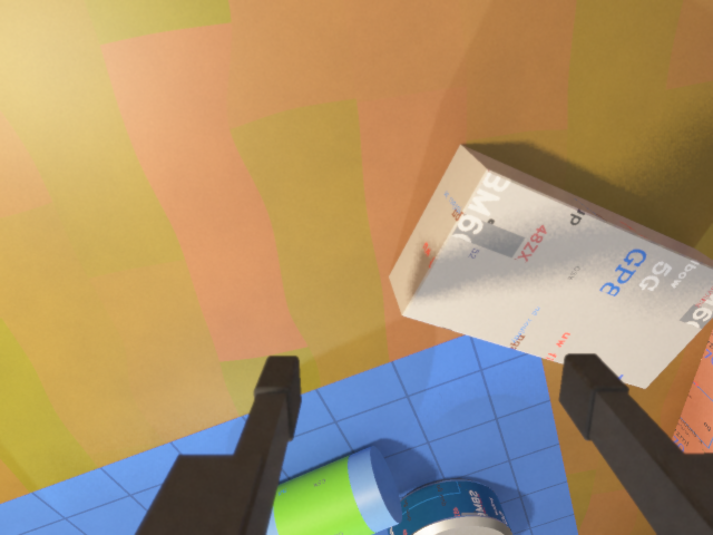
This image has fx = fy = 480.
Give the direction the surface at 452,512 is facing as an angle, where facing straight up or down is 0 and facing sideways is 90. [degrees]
89
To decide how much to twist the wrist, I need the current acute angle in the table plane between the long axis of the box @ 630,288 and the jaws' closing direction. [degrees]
25
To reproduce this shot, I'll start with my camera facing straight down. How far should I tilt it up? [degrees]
31
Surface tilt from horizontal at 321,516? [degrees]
46
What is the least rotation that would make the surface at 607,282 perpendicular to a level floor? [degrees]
90
